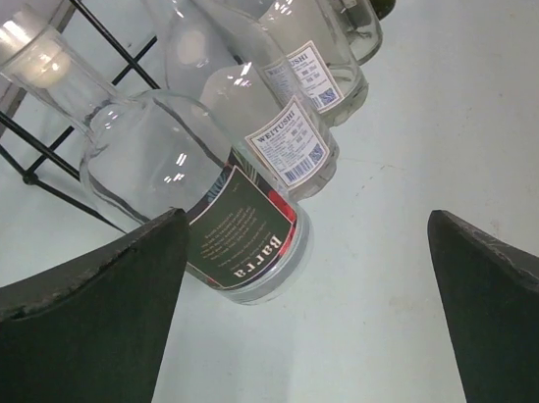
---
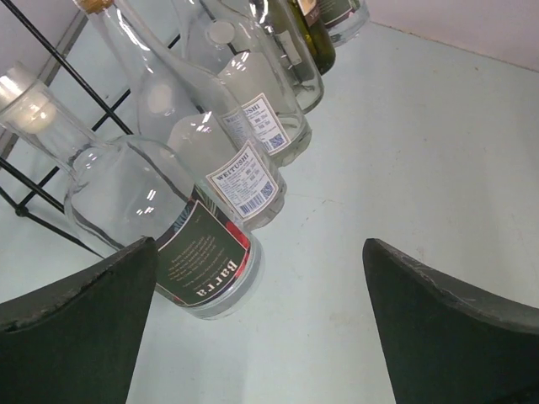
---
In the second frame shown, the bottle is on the left.
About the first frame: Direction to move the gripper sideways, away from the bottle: right.
